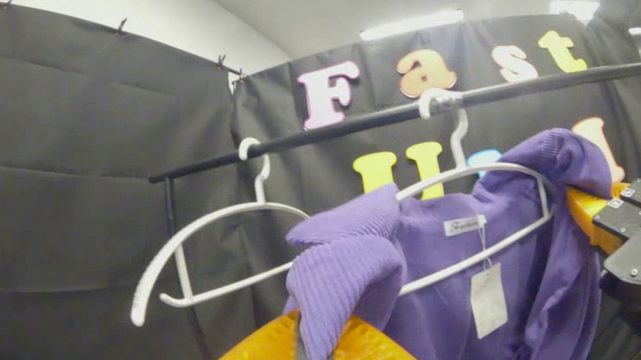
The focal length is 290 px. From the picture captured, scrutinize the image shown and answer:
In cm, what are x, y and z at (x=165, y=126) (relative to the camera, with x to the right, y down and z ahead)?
(-59.2, -22.4, 94.1)

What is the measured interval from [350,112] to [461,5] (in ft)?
7.432

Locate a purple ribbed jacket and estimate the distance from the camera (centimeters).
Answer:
(436,329), 19.3 centimeters

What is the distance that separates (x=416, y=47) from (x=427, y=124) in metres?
0.397

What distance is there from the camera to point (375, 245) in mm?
138

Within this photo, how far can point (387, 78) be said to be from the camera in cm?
103.5

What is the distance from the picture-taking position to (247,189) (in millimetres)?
1129

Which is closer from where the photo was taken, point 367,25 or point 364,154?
point 364,154

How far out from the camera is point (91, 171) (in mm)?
659

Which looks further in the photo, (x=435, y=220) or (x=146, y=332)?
(x=146, y=332)

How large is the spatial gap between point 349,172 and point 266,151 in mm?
685

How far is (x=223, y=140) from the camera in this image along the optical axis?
1.169 metres

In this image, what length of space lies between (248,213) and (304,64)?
0.797 meters

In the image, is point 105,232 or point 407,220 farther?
point 105,232

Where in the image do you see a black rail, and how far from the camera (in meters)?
(403, 113), 0.282 meters

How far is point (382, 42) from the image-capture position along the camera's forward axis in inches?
41.89

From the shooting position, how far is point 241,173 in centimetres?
115.6

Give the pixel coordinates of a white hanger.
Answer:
[465,169]

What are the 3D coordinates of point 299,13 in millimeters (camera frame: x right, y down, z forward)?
(-175, -1723, 2146)

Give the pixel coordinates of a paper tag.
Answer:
(488,300)

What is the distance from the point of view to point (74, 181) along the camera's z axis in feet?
1.978
